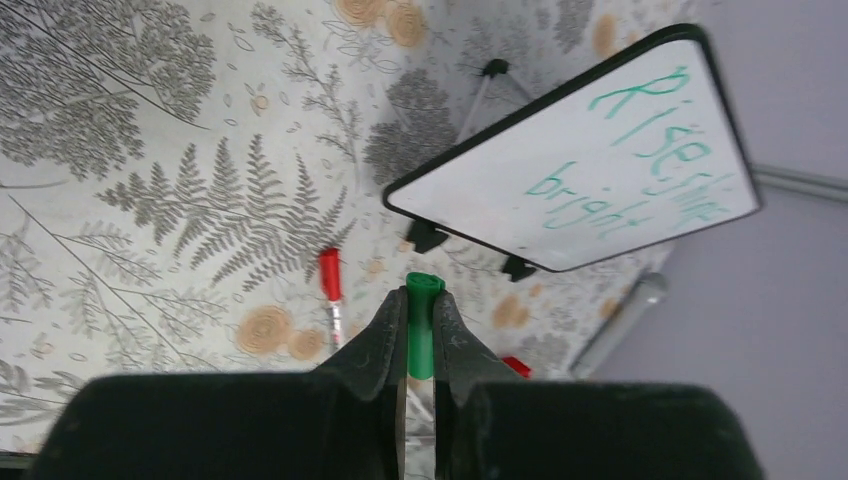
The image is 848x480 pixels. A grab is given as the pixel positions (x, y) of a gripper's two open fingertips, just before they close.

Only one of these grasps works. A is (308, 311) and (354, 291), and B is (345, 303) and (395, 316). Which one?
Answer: A

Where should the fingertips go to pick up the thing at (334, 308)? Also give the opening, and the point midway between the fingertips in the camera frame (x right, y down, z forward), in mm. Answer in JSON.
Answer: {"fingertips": [[311, 303], [349, 289]], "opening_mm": 33, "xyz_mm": [-74, 40, 335]}

